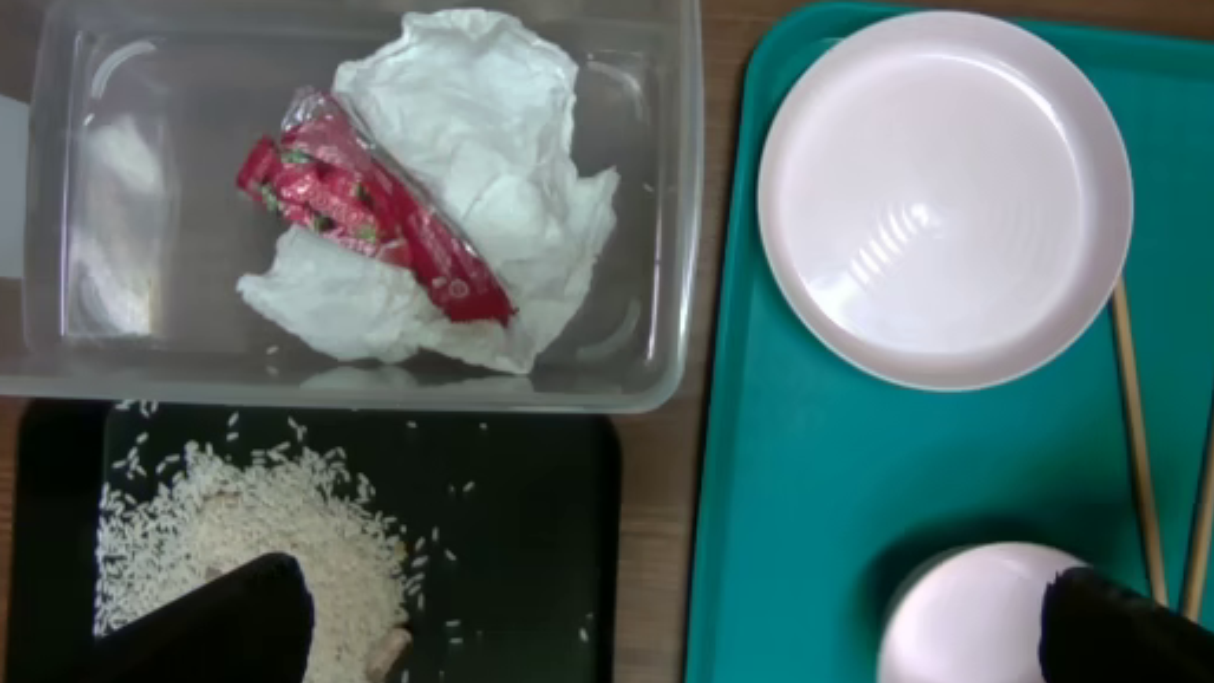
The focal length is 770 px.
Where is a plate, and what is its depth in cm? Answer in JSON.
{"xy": [948, 194], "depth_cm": 39.2}
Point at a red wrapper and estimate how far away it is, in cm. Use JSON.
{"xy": [317, 178], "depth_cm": 34.6}
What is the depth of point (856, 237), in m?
0.39
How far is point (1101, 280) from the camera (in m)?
0.38
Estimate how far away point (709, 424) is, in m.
0.38
